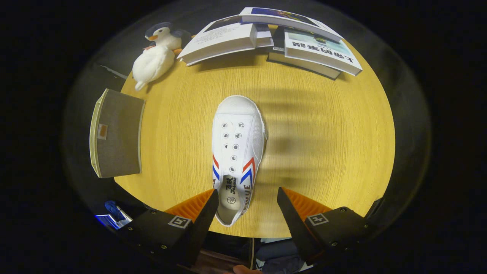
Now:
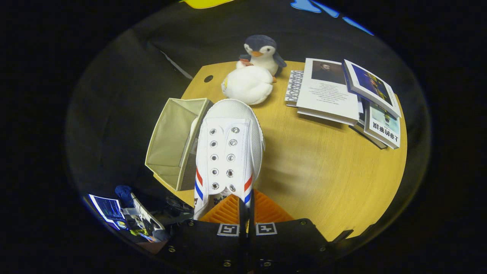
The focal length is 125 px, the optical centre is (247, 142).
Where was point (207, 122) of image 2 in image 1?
moved
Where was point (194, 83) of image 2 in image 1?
[128, 83]
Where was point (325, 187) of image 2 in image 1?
hidden
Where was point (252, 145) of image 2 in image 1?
moved
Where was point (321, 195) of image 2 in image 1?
hidden
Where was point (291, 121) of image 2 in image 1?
[190, 78]
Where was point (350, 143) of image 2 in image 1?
[272, 77]
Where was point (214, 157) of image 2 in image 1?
moved
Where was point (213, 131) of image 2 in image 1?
moved
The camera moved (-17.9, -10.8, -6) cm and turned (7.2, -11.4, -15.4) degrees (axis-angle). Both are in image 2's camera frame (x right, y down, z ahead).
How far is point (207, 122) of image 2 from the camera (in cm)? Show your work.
Same point in image 1: it moved, so can't triangulate
Depth by eye ≈ 14.2 cm
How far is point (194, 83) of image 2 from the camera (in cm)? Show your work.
Same point in image 1: (128, 83)
Lens distortion: too large to triangulate
Depth by eye ≈ 60.2 cm
